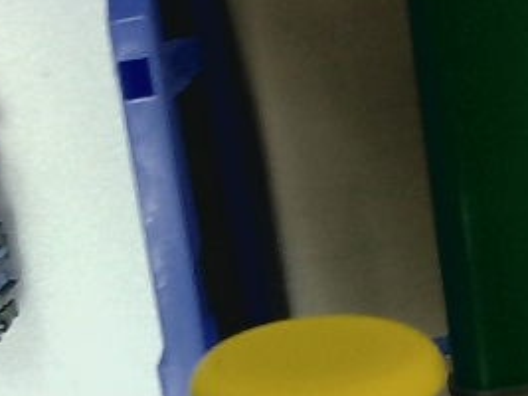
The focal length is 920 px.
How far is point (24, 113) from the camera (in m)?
0.35
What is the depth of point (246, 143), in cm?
37.6
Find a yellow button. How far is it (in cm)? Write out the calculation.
Pixel: (319, 383)
Edges: (194, 381), (443, 381)
Apparent size = 443 - 194 = 249 px
Physical size ≈ 4.2 cm
Depth = focal length · physical size / apparent size = 920 · 4.2 / 249 = 15.5 cm
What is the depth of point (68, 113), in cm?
35.4
